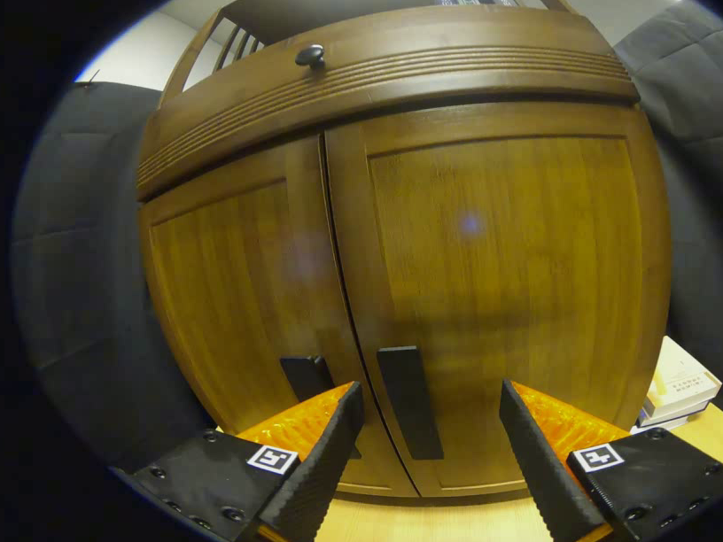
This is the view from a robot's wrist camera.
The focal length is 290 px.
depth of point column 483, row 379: 200 mm
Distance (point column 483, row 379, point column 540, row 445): 141 mm
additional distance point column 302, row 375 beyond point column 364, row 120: 33 mm
